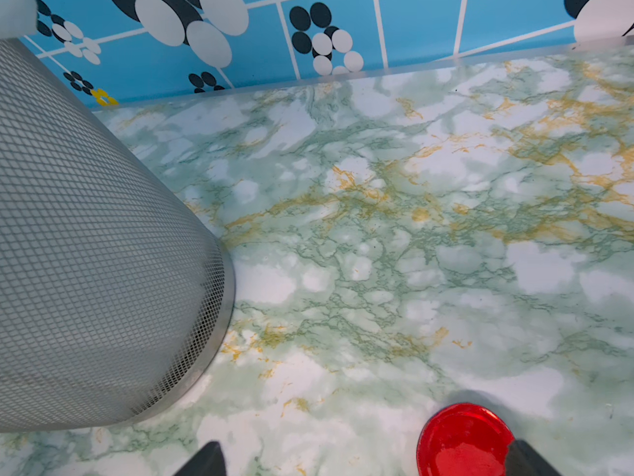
### Along the approach vector, what's the offset from the TCP to the red lid?
69 millimeters.

### Side of the red lid with respect to the end effector: left or right?
Right.

### need the TCP aimed at the red lid, camera frame up or down?
Down.

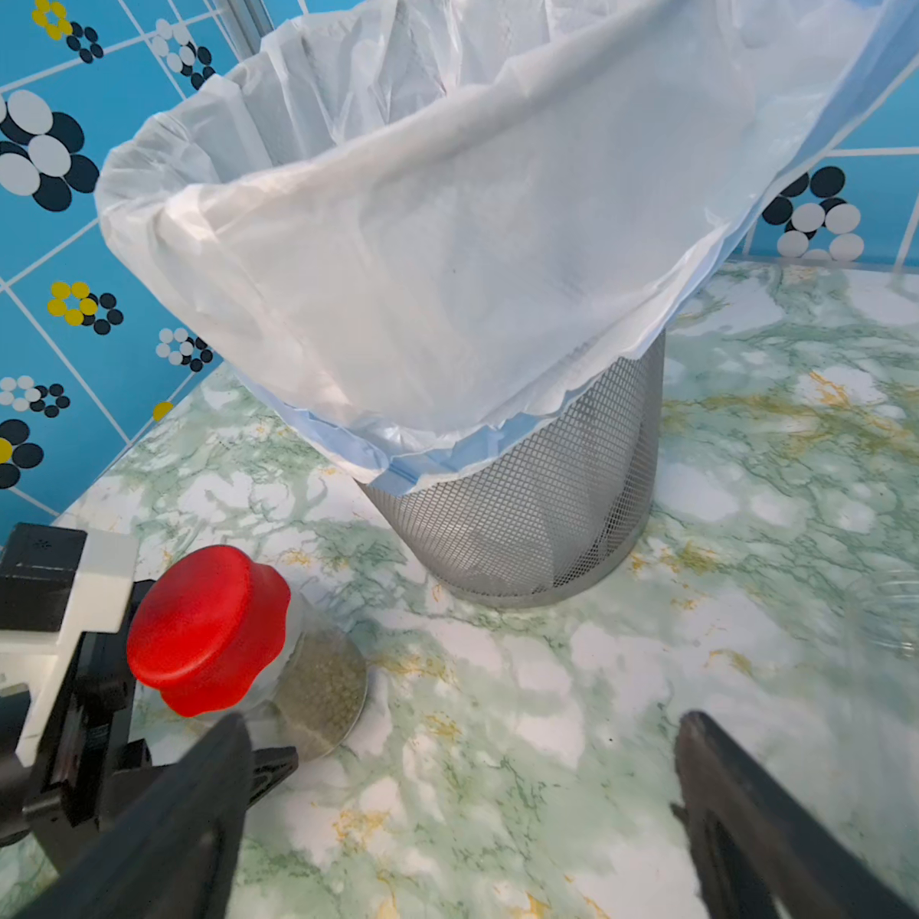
### Along the approach vector, what's the offset from the TCP to the wide red lid?
109 millimeters.

### Side of the wide red lid with respect to the end effector: left or right?
Left.

